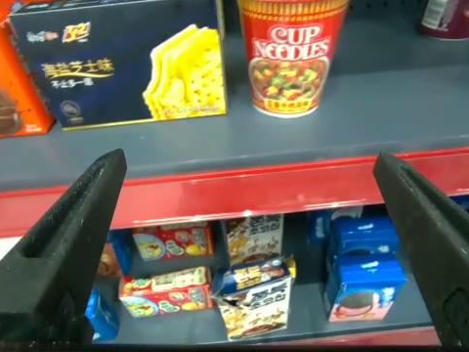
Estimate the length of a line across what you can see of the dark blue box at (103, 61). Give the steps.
Actual span ≈ 16.3 cm
Edge pixels: (29, 68), (221, 50)
Span in pixels = √((221 − 29)² + (68 − 50)²) = 193 px
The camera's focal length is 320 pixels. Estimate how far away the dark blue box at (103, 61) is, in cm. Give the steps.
Distance from the camera = focal length × actual span ÷ span in pixels = 320 × 16.3 ÷ 193 = 27.0 cm
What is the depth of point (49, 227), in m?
0.085
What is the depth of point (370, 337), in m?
0.556
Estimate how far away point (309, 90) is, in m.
0.280
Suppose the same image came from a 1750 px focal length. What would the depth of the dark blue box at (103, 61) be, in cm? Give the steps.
Distance from the camera = focal length × actual span ÷ span in pixels = 1750 × 16.3 ÷ 193 = 147.8 cm
